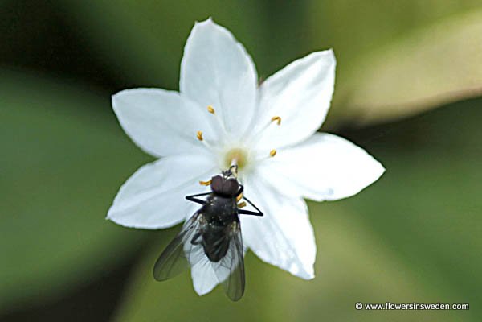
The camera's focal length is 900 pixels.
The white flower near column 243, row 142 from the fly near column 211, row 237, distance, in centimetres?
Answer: About 0.8 centimeters
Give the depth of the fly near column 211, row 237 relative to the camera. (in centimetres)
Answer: About 5.0 centimeters
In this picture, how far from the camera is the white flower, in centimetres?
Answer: About 5.5 centimeters
